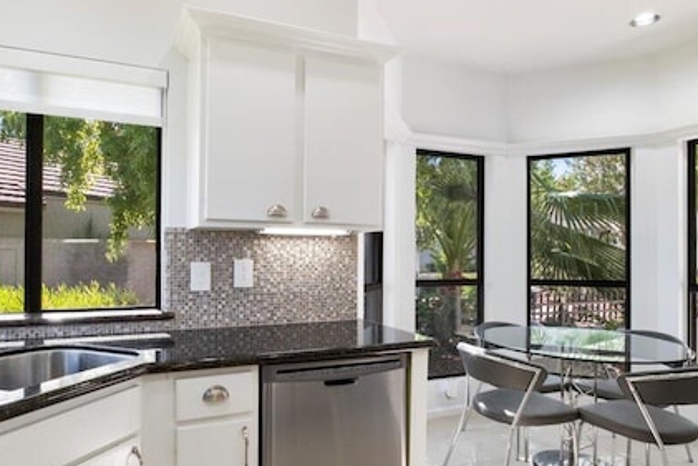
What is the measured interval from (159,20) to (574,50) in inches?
123

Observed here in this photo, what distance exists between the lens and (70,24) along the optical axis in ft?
7.00

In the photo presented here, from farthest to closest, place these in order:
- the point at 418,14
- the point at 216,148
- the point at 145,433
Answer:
the point at 418,14, the point at 216,148, the point at 145,433

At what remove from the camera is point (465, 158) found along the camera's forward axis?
14.7 feet

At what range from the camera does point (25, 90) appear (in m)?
2.06

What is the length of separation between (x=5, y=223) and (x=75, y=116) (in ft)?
1.84

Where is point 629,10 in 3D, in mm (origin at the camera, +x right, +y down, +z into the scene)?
(1735, -1383, 3427)

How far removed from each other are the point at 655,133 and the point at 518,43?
4.09 ft

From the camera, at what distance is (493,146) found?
4405 millimetres

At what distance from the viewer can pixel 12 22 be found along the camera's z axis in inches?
79.8

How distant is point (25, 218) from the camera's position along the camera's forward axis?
2121 millimetres

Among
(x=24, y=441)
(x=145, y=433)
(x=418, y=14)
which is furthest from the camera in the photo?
(x=418, y=14)

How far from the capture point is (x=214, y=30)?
2043mm

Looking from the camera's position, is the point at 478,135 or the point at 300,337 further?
the point at 478,135

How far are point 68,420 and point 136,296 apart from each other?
1059mm

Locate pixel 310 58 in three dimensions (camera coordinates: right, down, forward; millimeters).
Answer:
(-177, -763, 2253)

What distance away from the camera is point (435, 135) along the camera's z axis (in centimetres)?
417

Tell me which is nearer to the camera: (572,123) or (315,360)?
(315,360)

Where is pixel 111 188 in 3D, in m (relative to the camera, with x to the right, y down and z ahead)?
(-1.13, -0.21, 2.30)

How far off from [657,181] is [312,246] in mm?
2960

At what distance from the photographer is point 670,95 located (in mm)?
4020

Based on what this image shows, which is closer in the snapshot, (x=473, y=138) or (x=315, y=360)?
(x=315, y=360)

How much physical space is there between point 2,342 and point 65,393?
33.3 inches
